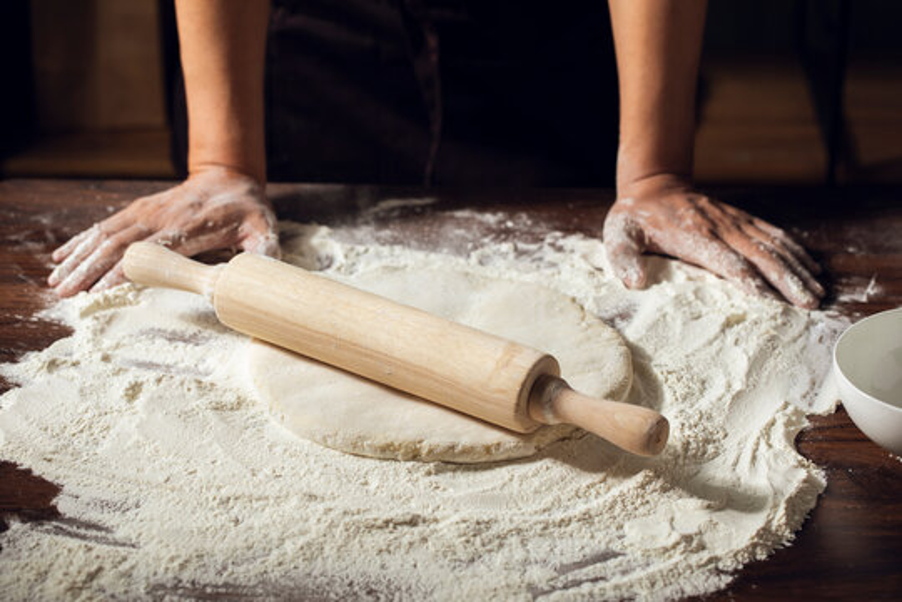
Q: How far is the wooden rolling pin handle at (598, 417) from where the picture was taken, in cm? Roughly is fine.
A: Around 92 centimeters.
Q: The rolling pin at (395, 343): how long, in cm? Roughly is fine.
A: Around 40 centimeters.
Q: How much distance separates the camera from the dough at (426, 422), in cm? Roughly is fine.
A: Around 98 centimeters.
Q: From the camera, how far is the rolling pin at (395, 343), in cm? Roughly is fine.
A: Around 99 centimeters.
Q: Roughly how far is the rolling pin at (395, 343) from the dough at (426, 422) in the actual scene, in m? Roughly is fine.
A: Around 0.06 meters.
